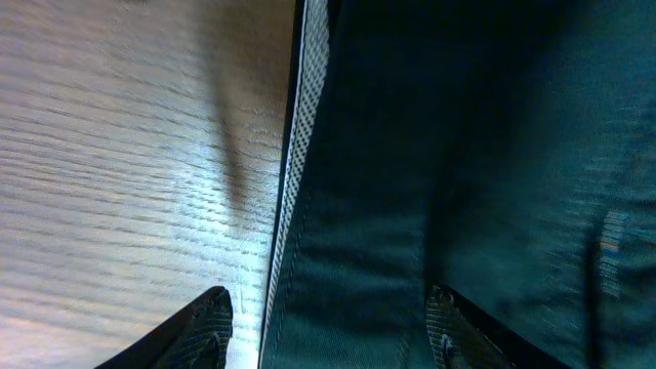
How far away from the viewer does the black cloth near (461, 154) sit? about 11.4 centimetres
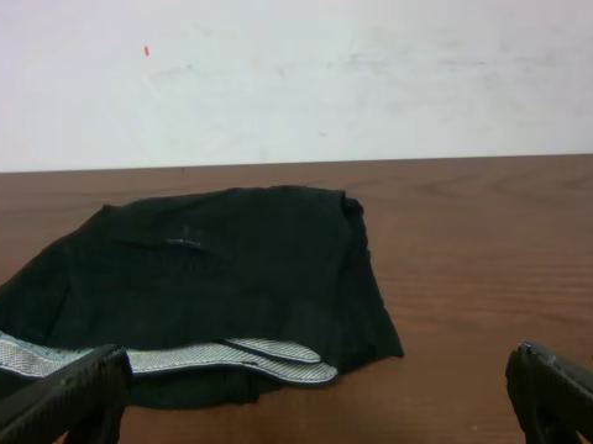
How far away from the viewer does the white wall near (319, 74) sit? about 54.4 centimetres
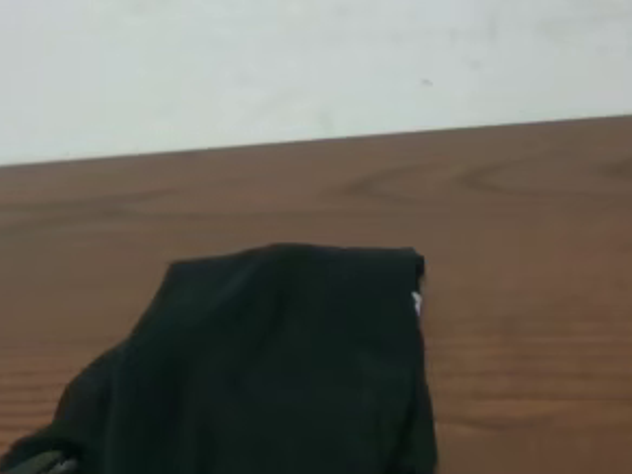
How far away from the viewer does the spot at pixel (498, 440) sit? about 30.2 centimetres
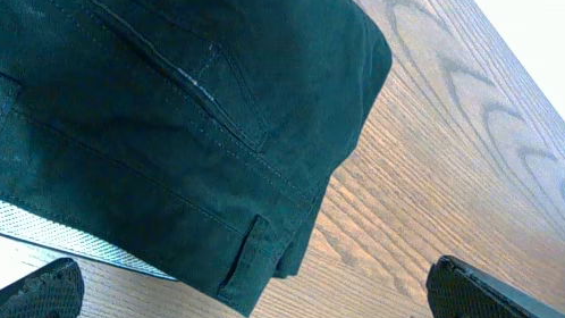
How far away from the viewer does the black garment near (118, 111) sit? about 18.3 centimetres
